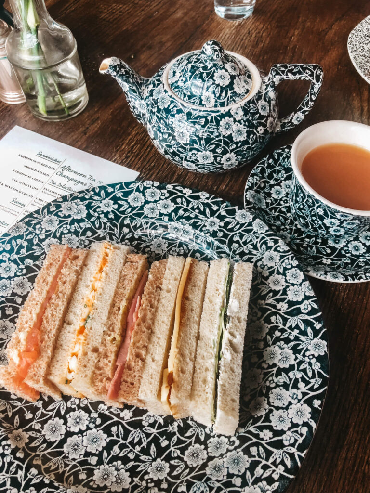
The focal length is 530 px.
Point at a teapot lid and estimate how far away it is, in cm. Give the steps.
Location: (209, 77)
Endpoints: (168, 73), (252, 80)
Apparent size = √((252 − 168)² + (80 − 73)²) = 84 px
Actual size ≈ 7.9 cm
Distance from the camera = focal length × actual size / apparent size = 530 × 7.9 / 84 = 49.8 cm
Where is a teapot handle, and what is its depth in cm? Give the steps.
Location: (297, 75)
Endpoints: (291, 127), (300, 63)
Apparent size = √((300 − 291)² + (127 − 63)²) = 65 px
Actual size ≈ 6.2 cm
Distance from the camera = focal length × actual size / apparent size = 530 × 6.2 / 65 = 50.6 cm
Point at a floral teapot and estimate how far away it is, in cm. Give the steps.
Location: (212, 105)
Endpoints: (129, 103), (310, 107)
Apparent size = √((310 − 129)² + (107 − 103)²) = 181 px
Actual size ≈ 17.3 cm
Distance from the camera = focal length × actual size / apparent size = 530 × 17.3 / 181 = 50.7 cm
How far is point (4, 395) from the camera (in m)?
0.466
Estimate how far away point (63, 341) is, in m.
0.495
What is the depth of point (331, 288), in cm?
50.5
